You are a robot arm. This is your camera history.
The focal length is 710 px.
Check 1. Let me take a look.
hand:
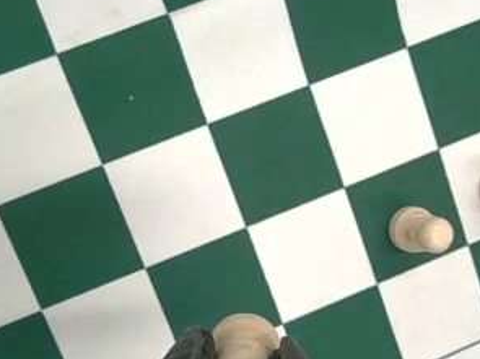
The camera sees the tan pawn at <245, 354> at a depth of 5.5 inches.
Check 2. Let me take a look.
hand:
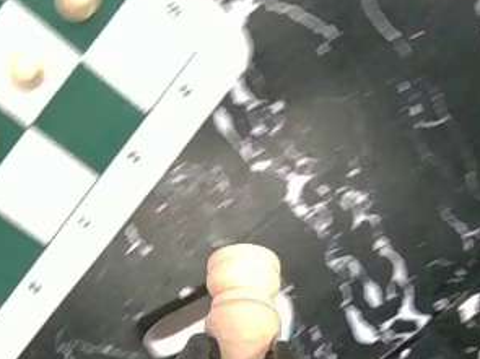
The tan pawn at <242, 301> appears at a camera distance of 5.7 inches.
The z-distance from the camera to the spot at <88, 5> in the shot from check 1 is 9.0 inches.
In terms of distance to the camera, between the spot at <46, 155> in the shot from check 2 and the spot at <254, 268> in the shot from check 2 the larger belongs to the spot at <46, 155> in the shot from check 2.
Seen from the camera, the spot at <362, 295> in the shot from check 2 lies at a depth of 14.3 inches.
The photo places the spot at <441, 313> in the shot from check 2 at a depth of 14.9 inches.
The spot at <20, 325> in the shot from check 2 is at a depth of 12.5 inches.
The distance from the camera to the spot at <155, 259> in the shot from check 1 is 9.3 inches.
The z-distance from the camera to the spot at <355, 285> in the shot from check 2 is 14.2 inches.
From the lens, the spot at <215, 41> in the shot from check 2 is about 12.9 inches away.
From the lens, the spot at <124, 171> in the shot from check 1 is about 9.2 inches away.
